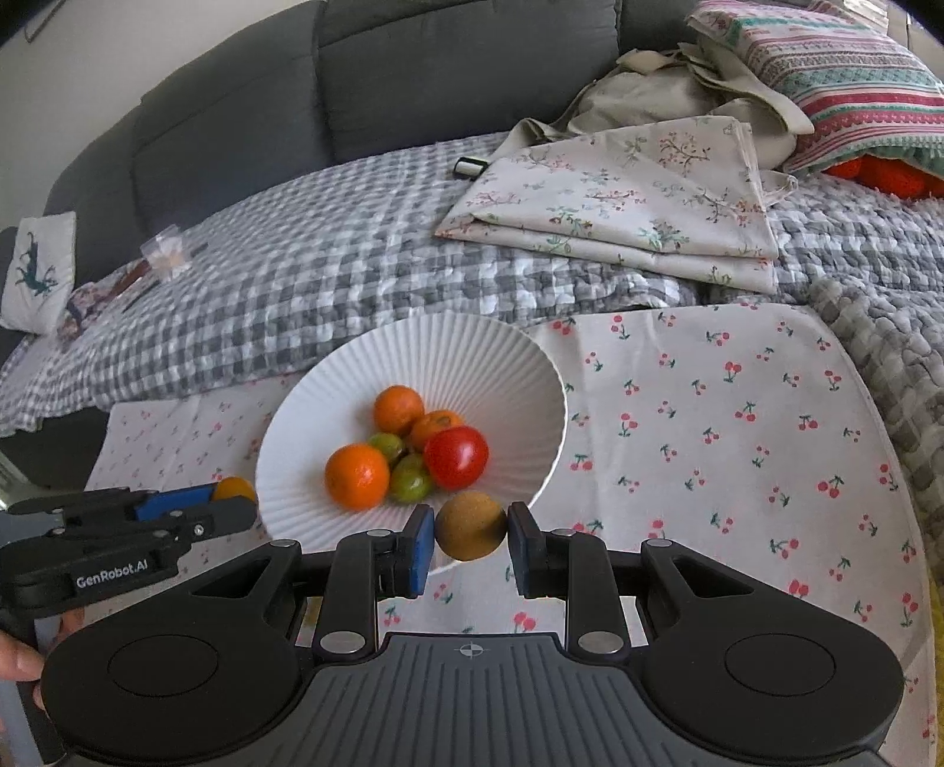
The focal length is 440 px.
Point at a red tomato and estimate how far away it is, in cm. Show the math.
Position in the image: (456, 458)
Edge pixels: (428, 472), (486, 443)
Size in pixels = √((486 - 428)² + (472 - 443)²) = 65 px
Real size ≈ 3.8 cm
Distance from the camera = focal length · real size / size in pixels = 440 · 3.8 / 65 = 25.7 cm
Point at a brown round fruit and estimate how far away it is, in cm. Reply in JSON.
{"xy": [471, 527], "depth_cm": 12.7}
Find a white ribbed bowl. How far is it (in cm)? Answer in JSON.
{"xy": [472, 360], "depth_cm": 32.0}
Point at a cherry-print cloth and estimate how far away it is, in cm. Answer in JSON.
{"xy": [708, 425], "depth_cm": 25.6}
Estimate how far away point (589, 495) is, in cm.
25.5
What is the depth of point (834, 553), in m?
0.172
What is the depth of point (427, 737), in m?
0.040
